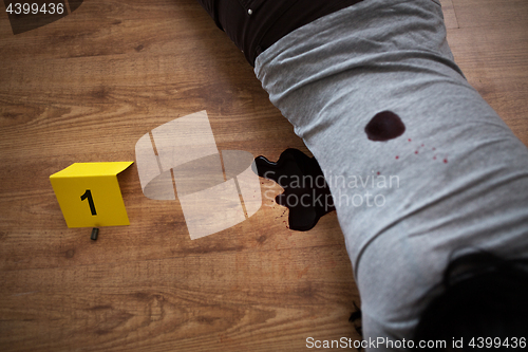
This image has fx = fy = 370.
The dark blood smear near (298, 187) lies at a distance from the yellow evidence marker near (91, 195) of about 402 mm.
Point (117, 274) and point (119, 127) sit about 299 mm from each other.
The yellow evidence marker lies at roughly 707 mm from the camera.
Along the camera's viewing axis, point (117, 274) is 701 mm out.
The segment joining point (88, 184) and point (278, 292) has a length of 416 mm.
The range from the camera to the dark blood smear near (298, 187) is 729 mm.
